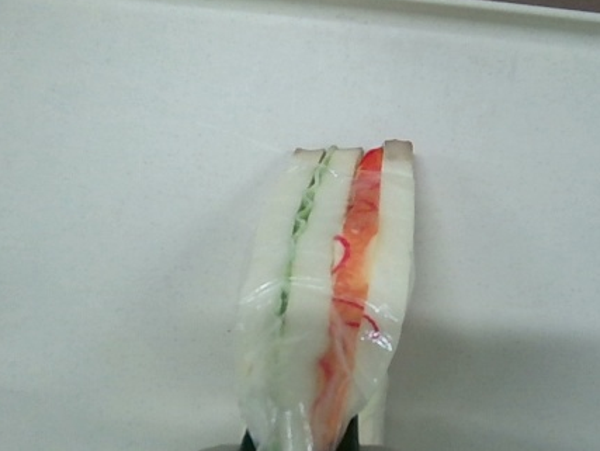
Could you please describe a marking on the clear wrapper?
Thin, curved red lines
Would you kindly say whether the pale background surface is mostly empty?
Yes, it is
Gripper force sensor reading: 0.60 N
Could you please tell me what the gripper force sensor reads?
The gripper force sensor reads 0.60 N.
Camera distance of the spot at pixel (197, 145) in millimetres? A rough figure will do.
Close to 226 mm.
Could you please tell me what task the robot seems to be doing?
Gripping or handling a wrapped item
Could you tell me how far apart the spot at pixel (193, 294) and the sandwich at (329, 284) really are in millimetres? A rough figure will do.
Approximately 96 mm.
